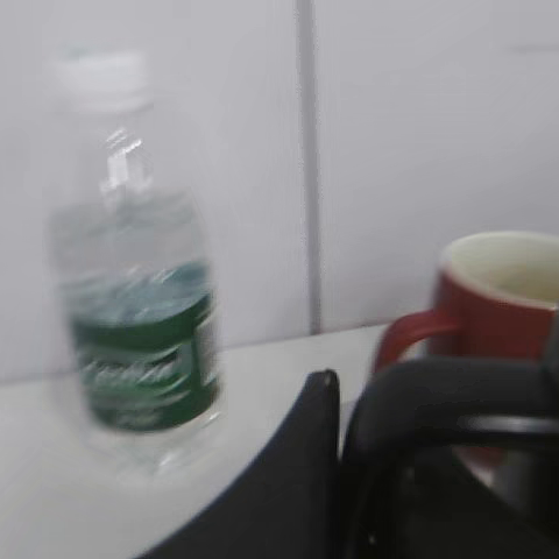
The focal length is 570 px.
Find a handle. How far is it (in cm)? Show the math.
Position in the image: (416, 326)
Endpoints: (377, 351), (450, 315)
Apparent span = √((450 − 377)² + (351 − 315)²) = 81 px
True span ≈ 3.6 cm
Distance = focal length × true span ÷ apparent span = 570 × 3.6 ÷ 81 = 25.3 cm
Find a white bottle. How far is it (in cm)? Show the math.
Position in the image: (128, 250)
Endpoints: (93, 55), (167, 466)
Apparent span = √((167 − 93)² + (466 − 55)²) = 418 px
True span ≈ 16.9 cm
Distance = focal length × true span ÷ apparent span = 570 × 16.9 ÷ 418 = 23.0 cm
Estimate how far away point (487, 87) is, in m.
0.33
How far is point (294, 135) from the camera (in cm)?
30.2
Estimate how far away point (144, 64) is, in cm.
26.5
